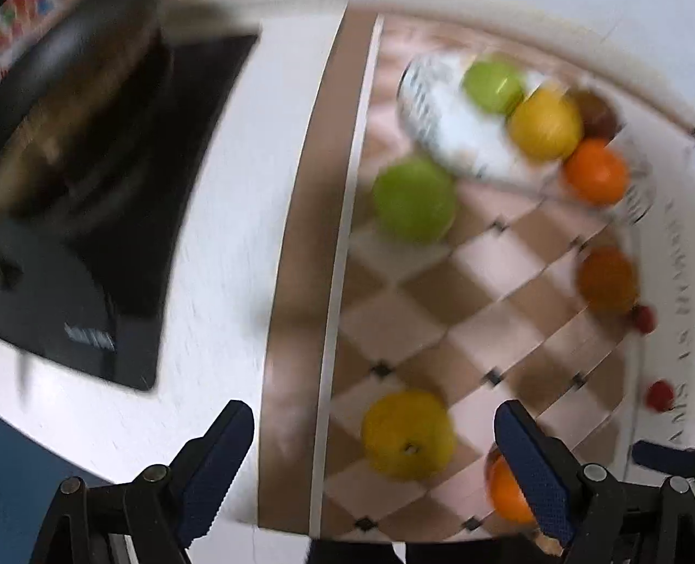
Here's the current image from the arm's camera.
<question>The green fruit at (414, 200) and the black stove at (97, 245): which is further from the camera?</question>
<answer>the black stove</answer>
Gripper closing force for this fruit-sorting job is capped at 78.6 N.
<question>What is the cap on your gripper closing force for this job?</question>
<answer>78.6 N</answer>
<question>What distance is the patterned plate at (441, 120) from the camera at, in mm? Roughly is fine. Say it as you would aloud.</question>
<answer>two hundred sixty millimetres</answer>
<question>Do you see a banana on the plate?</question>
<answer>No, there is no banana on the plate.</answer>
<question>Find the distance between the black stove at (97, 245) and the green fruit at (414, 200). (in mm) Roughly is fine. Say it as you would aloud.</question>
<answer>two hundred seventy-six millimetres</answer>
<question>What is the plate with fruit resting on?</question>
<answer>The plate is resting on a brown and pink diamond-patterned mat.</answer>
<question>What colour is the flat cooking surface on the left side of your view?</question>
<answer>Black</answer>
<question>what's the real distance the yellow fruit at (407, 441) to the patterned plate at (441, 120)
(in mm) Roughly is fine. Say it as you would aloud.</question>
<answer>two hundred fifty-three millimetres</answer>
